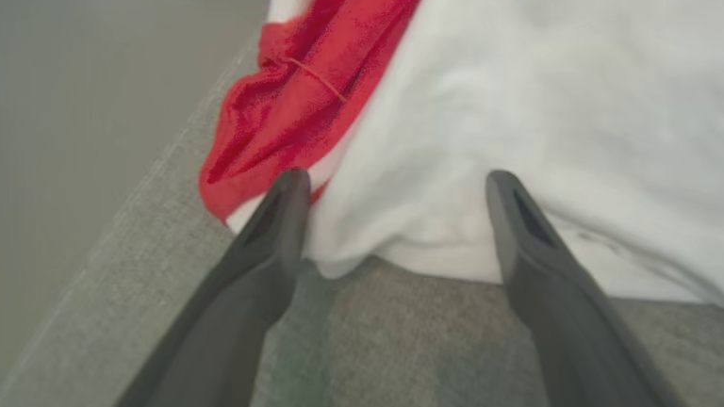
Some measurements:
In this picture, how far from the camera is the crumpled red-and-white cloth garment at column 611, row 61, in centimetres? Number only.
8.4
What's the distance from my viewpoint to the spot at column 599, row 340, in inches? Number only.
2.5
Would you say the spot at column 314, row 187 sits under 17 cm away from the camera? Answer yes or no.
Yes
